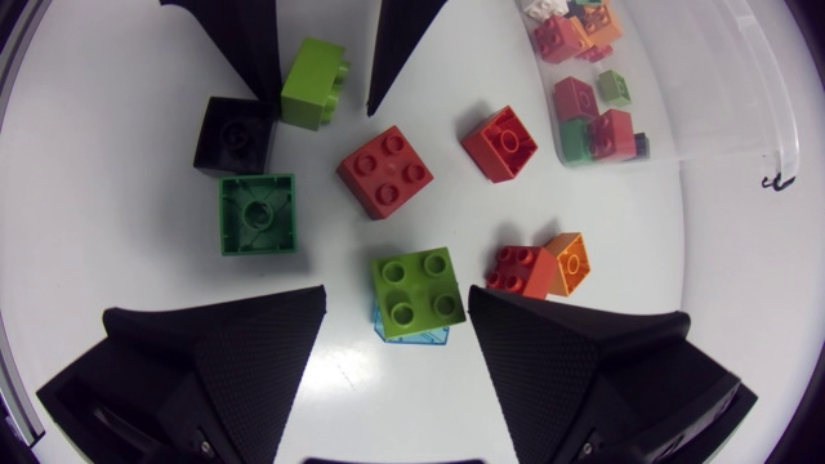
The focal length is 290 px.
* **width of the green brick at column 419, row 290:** 3.1 cm
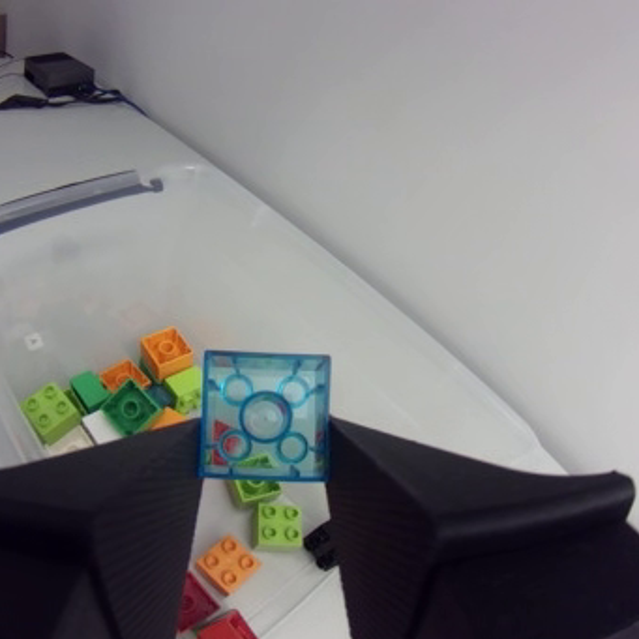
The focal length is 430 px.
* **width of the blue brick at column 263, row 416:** 3.0 cm
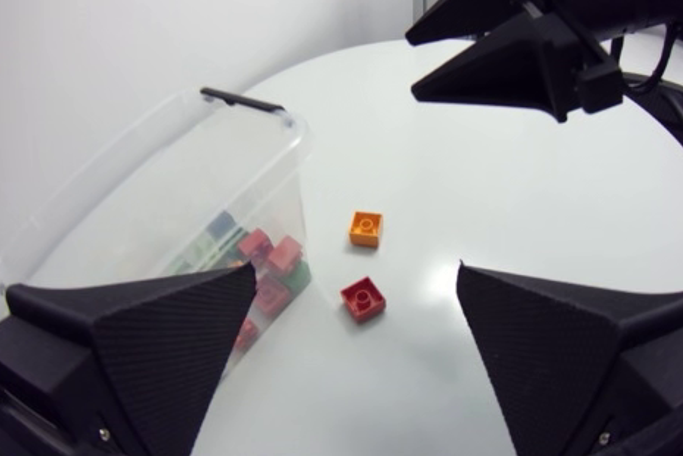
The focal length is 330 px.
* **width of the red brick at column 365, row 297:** 3.5 cm
